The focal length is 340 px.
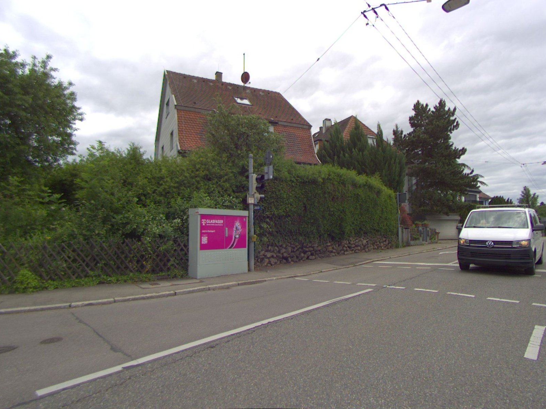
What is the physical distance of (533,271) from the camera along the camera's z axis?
31.2 feet

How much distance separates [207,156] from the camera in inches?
451

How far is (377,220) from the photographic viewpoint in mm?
18904

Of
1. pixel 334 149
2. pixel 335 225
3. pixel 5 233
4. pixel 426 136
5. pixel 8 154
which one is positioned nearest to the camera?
pixel 5 233

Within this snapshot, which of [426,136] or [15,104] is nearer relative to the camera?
[15,104]

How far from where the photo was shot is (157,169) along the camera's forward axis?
1142 centimetres

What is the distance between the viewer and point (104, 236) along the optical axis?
8982mm

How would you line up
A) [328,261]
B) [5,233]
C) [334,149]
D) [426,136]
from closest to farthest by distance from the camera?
[5,233], [328,261], [334,149], [426,136]

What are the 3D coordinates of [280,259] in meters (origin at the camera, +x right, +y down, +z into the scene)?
(0.28, 2.05, 12.92)

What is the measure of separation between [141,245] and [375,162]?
18.2 m

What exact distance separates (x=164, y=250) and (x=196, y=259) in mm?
1019

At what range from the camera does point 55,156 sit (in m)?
13.1

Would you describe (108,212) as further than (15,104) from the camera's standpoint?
No

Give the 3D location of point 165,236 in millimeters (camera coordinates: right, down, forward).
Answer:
(-3241, 936, 10048)

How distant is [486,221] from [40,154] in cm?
1553

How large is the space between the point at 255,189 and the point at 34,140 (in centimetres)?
762

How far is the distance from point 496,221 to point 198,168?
30.7 ft

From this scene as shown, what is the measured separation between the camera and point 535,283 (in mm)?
7585

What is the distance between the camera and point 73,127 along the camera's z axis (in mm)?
11722

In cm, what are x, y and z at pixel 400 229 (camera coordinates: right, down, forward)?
(809, 153, 2153)

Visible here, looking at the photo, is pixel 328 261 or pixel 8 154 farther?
pixel 328 261

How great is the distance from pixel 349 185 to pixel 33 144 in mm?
12674

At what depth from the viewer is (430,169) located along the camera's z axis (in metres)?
31.4
